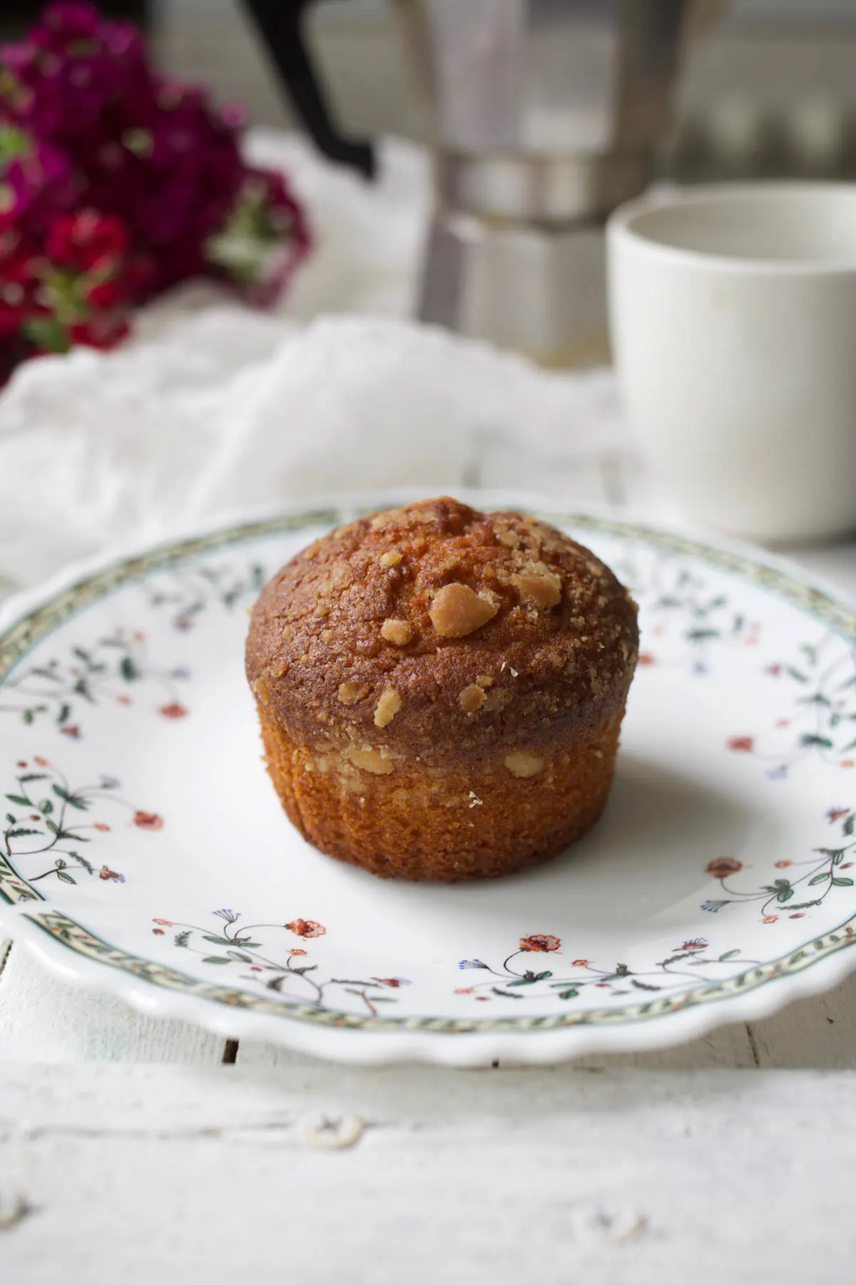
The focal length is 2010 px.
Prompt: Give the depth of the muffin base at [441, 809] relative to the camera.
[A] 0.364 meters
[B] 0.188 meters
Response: [A] 0.364 meters

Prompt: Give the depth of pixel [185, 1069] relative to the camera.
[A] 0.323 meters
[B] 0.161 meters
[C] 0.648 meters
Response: [A] 0.323 meters

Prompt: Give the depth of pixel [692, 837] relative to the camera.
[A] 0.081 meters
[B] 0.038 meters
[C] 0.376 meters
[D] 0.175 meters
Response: [C] 0.376 meters

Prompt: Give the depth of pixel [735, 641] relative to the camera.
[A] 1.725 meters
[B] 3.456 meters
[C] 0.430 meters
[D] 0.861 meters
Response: [C] 0.430 meters

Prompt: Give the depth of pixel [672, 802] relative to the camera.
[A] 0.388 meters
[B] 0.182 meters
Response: [A] 0.388 meters

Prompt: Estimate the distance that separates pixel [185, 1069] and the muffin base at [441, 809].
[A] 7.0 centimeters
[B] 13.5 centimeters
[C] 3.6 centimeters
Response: [A] 7.0 centimeters

